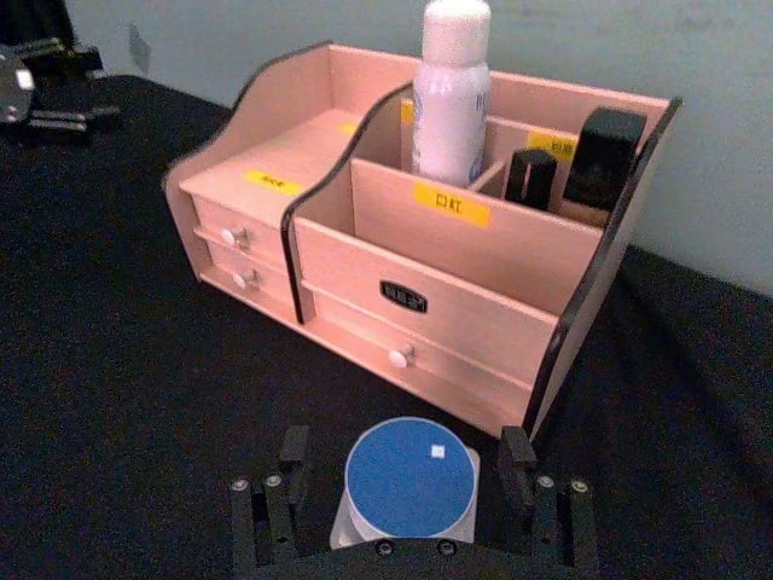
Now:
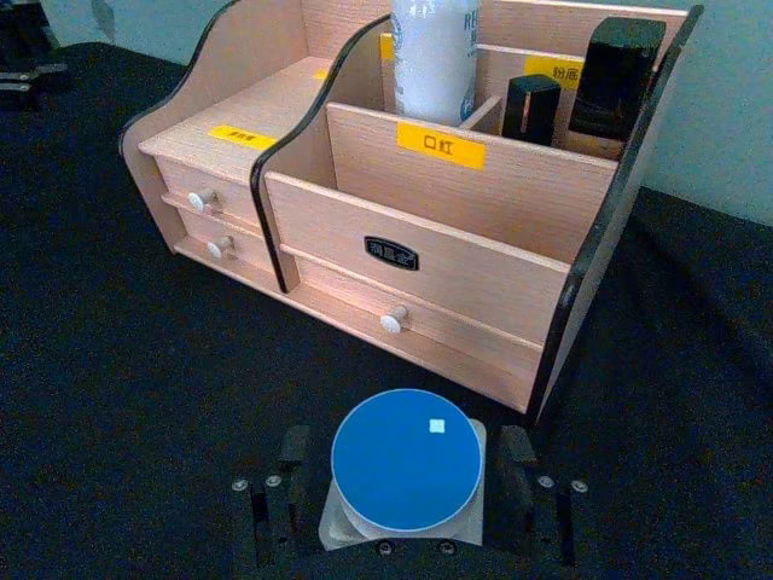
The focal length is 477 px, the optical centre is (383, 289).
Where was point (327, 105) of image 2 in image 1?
[352, 161]
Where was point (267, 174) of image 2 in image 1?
[296, 220]
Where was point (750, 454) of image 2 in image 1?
[713, 494]
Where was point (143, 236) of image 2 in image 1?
[170, 262]
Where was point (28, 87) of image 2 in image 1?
[85, 127]
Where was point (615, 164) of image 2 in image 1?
[601, 232]
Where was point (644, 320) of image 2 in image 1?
[625, 368]
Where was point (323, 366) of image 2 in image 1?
[333, 393]
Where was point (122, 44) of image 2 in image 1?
[155, 78]
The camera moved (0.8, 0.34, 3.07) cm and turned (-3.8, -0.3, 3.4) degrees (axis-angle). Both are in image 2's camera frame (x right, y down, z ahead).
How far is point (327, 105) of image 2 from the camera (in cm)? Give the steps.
In image 1: (352, 161)
Lens distortion: small
Without the rotation = (352, 161) rotated by (3.8, 0.3, -3.4) degrees = (345, 129)
Disparity in y = 129 - 105 = 24 px
Pixels from centre = 129 - 289 = -160 px
Depth = (focal length * move down - pixels from centre * move ahead) / disparity = (477 * 0.34 - (-160) * 3.07) / 24 = (162.18 - (-491.2)) / 24 = 653.38 / 24 = 27.2 cm
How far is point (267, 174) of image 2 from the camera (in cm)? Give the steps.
In image 1: (296, 220)
Lens distortion: small
Without the rotation = (296, 220) rotated by (3.8, 0.3, -3.4) degrees = (293, 193)
Disparity in x = 293 - 267 = 26 px
Pixels from centre = 293 - 383 = -90 px
Depth = (focal length * move right - pixels from centre * move ahead) / disparity = (477 * 0.8 - (-90) * 3.07) / 26 = (381.6 - (-276.3)) / 26 = 657.9 / 26 = 25.3 cm
